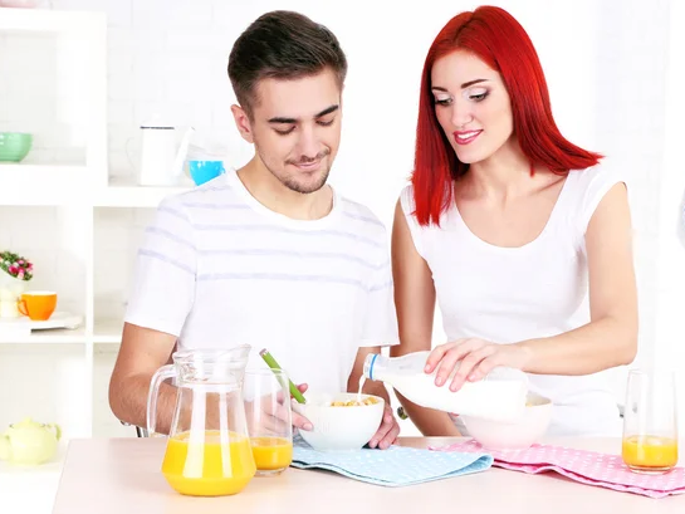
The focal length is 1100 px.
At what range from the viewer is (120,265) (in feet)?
12.9

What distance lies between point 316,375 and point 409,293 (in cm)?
35

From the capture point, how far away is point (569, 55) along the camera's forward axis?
4.13 m

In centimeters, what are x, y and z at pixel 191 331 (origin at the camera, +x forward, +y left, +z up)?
(209, 29, -14)

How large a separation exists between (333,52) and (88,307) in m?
1.86

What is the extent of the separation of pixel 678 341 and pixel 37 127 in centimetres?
234

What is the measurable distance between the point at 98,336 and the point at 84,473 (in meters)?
2.10

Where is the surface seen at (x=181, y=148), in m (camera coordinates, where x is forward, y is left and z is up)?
(3.67, 0.54, 0.36)

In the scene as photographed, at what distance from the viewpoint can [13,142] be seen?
3677mm

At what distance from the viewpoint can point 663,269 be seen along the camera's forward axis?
12.2 feet

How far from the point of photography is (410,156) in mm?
4077

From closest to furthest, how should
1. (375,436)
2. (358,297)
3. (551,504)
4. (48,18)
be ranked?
(551,504)
(375,436)
(358,297)
(48,18)

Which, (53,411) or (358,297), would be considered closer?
(358,297)

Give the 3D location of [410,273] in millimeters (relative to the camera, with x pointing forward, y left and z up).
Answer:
(2373, -147, -35)

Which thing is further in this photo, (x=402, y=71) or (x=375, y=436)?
(x=402, y=71)

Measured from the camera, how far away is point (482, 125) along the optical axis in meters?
2.23

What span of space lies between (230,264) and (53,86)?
2.06 meters

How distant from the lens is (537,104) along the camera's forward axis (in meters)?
2.26

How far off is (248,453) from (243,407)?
0.21ft

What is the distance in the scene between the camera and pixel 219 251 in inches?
82.0

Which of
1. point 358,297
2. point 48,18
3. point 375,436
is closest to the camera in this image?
point 375,436

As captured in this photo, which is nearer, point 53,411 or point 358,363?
point 358,363

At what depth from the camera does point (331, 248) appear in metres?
2.15
